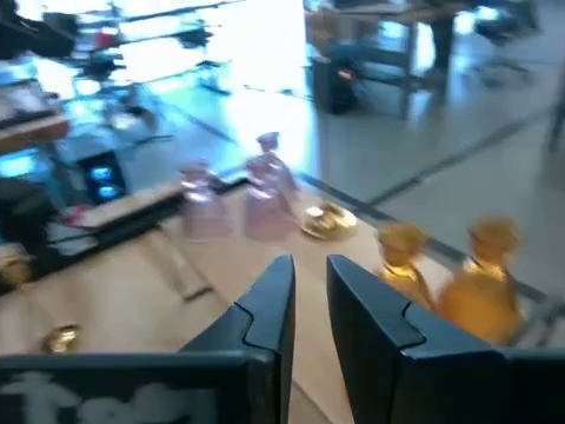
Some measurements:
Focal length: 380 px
How far away from the viewer does the point at [147, 312] sit? Don't use digits.
Answer:
fifty-nine centimetres
is the camera less than 300 centimetres away from the point at [99, 70]
Answer yes or no.
Answer:
no
Of the two, the point at [358, 22] and the point at [512, 166], which one is farther back?
Answer:
the point at [358, 22]
